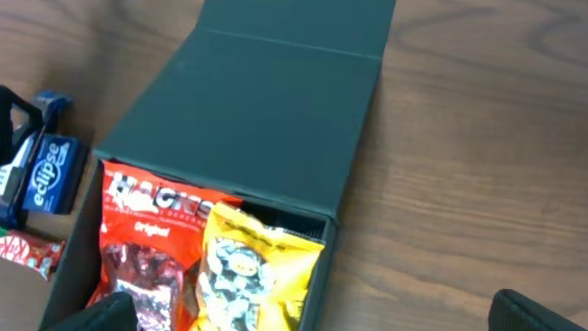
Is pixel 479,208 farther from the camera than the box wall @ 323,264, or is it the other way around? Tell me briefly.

Pixel 479,208 is further away.

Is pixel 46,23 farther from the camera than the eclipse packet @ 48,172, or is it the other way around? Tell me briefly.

Pixel 46,23 is further away.

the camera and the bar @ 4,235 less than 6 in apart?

no

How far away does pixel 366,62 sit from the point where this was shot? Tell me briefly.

Looks like 14.8 in.

